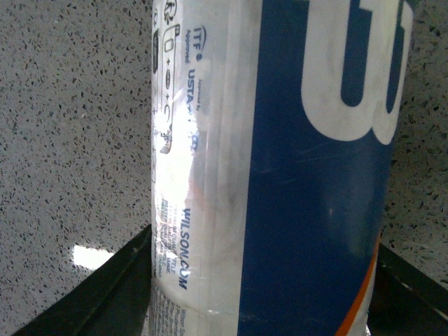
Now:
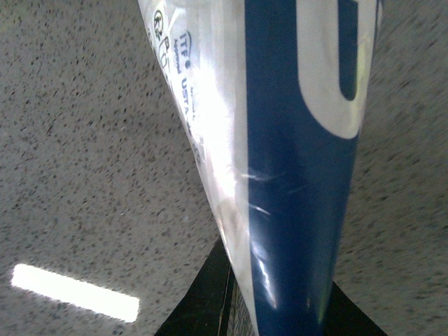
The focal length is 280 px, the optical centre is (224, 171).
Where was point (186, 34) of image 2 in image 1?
moved
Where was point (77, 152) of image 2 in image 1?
[44, 147]
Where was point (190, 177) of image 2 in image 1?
hidden
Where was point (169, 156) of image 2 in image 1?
[134, 140]
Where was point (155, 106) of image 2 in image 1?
[111, 85]
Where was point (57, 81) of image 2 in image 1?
[10, 72]
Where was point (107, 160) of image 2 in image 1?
[74, 153]
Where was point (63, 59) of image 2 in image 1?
[11, 46]
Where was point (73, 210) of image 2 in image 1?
[52, 209]
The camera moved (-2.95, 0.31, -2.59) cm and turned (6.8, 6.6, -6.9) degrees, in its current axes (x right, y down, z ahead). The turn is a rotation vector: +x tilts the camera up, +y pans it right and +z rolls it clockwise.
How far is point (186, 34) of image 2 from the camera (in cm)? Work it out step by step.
In image 1: it moved, so can't triangulate
Depth by eye ~ 6.9 cm
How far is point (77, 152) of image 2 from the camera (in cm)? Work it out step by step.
In image 1: (44, 147)
Lens distortion: small
Corrected for the turn = (44, 147) rotated by (-6.8, -6.6, 6.9) degrees = (-1, 154)
Parallax in x = -1 - 77 = -78 px
Pixels from centre = -1 - 224 = -225 px
Depth = (focal length * move right - pixels from centre * move ahead) / parallax = (280 * (-2.95) - (-225) * (-2.59)) / (-78) = (-826 - 582.75) / (-78) = -1408.75 / (-78) = 18.1 cm
